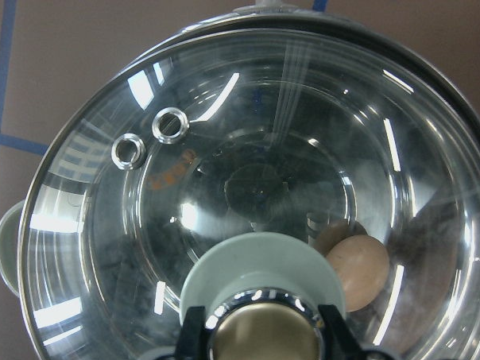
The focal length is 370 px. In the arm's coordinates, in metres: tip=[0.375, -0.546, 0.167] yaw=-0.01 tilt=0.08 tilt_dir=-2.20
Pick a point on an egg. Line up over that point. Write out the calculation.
Egg: at (359, 258)
Going straight down, the gripper lands at: (260, 326)
Error right in the picture ≈ 0.071 m
Error up in the picture ≈ -0.004 m
Picture right, in the arm's axes = (cos(yaw), sin(yaw)) = (cos(-0.01), sin(-0.01)) = (1.000, -0.010)
Picture up, in the arm's axes = (-sin(yaw), cos(yaw)) = (0.010, 1.000)
Move = error right · picture right + error up · picture up = 0.071 · (1.000, -0.010) + (-0.004) · (0.010, 1.000) = (0.071, -0.005) m
Target = tip + move = (0.375, -0.546) + (0.071, -0.005) = (0.446, -0.551) m
Distance to move = √(0.071² + (-0.005)²) = 0.071 m
Lined up to begin with (within 0.02 m)? 0.071 ≥ 0.02, so no
